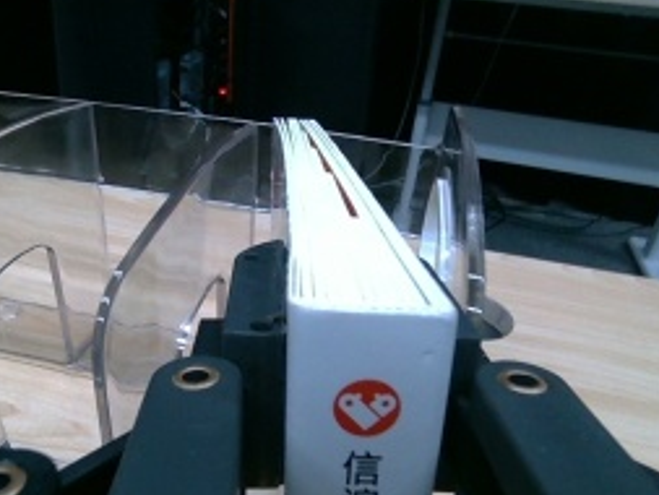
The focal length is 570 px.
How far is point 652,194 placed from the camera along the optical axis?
1.832 metres

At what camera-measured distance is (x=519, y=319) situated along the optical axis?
35.3 centimetres

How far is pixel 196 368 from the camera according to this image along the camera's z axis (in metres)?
0.073

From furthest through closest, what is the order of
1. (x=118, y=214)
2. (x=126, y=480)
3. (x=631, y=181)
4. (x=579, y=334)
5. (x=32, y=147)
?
(x=631, y=181), (x=579, y=334), (x=118, y=214), (x=32, y=147), (x=126, y=480)

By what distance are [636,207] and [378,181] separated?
1.877m

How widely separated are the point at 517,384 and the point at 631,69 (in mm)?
1781

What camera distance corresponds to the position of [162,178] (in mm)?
255

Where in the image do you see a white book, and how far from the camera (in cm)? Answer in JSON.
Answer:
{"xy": [363, 339], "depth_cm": 6.8}

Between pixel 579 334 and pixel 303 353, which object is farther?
pixel 579 334

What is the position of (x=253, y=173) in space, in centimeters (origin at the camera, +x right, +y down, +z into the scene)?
(-3.2, -3.1, 23.5)

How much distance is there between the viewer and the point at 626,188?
1849 millimetres

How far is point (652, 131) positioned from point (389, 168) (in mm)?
1662

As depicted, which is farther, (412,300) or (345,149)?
(345,149)

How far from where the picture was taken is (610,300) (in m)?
0.381

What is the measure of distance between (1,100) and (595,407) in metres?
0.322

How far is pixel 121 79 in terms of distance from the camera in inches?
51.83

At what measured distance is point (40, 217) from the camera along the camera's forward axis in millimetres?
226

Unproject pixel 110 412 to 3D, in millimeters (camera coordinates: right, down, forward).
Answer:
(-54, 41, 134)
